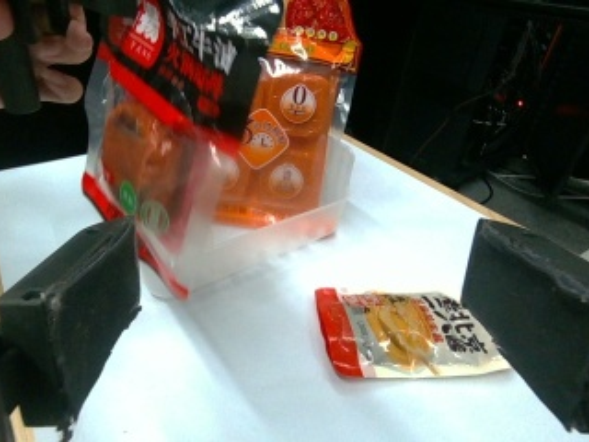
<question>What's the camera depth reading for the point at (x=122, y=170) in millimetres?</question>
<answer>~202 mm</answer>
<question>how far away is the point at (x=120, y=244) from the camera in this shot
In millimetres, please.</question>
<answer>~79 mm</answer>
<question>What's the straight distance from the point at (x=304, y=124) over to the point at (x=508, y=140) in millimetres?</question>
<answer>~1827 mm</answer>
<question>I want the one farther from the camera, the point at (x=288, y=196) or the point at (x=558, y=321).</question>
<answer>the point at (x=288, y=196)</answer>
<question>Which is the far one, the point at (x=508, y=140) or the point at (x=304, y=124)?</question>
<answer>the point at (x=508, y=140)</answer>
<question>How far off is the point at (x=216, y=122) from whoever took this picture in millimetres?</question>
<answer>~162 mm</answer>
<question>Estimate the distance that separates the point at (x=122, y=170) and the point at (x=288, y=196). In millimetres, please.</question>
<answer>~241 mm</answer>
